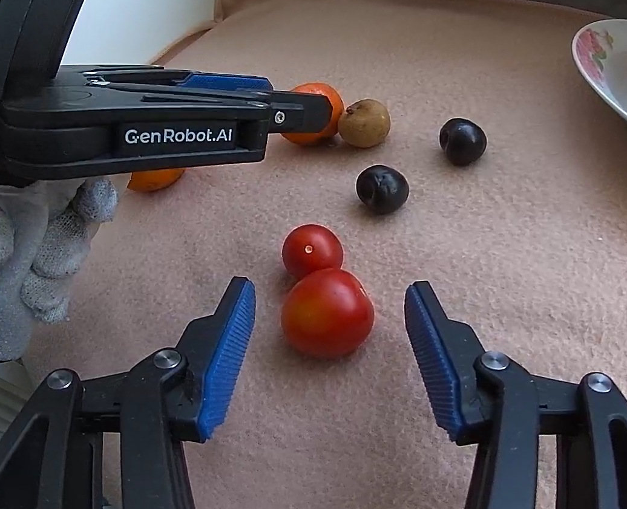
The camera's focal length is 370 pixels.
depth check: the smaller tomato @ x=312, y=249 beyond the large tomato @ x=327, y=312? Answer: yes
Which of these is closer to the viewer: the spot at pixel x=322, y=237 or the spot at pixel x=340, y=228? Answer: The nearer one is the spot at pixel x=322, y=237.
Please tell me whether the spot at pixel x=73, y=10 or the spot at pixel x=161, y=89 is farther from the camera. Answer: The spot at pixel x=161, y=89 is the more distant one.
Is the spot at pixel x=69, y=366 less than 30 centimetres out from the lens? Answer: yes
